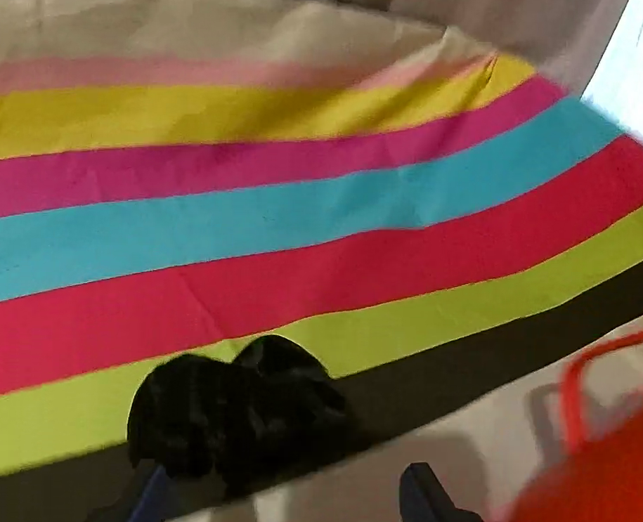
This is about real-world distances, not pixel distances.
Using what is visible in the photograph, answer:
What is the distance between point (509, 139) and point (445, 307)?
20.8 cm

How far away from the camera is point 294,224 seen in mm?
311

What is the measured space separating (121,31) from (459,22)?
12.35 inches

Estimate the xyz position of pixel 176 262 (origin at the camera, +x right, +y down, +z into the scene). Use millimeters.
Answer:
(-89, -1, 257)

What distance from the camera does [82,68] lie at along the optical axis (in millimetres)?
239

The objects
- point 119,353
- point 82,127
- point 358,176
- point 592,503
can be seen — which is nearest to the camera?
point 592,503

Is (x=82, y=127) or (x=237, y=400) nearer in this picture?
(x=237, y=400)

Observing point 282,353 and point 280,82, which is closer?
point 282,353

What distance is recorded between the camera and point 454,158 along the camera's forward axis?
1.282 feet

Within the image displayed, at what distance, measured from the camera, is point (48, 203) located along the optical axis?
247mm

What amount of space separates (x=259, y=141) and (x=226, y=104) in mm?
42

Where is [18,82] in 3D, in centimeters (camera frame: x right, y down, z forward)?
(-19.1, -13.1, 21.7)

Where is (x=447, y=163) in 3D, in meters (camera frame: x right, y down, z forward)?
(0.118, -0.095, 0.389)

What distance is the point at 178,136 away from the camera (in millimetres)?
298

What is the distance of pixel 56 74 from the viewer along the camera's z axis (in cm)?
23.0

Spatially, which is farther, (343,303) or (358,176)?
(358,176)

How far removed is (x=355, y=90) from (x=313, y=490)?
1.052ft

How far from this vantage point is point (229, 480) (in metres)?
0.16

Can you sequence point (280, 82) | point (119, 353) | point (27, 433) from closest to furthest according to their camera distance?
point (27, 433) < point (119, 353) < point (280, 82)

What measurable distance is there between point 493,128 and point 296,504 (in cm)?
37.8

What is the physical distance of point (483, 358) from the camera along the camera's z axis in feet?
0.84

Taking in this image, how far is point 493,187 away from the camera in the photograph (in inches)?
14.90

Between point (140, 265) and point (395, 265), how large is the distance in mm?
172
